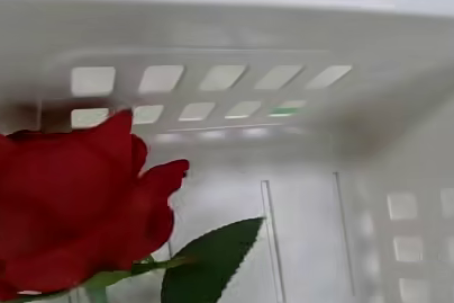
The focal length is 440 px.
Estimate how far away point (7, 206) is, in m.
0.146
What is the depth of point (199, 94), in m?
0.189
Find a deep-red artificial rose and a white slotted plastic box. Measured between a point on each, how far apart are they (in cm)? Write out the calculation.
Deep-red artificial rose: pixel (28, 210), depth ≈ 14.7 cm
White slotted plastic box: pixel (374, 150), depth ≈ 26.9 cm
Gap across the image ≈ 15.9 cm
Depth gap = 26.9 - 14.7 = 12.2 cm
Straight-line distance = √(gap across the image² + depth gap²) = √(15.9² + 12.2²) = 20.0 cm
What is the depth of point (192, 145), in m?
0.237
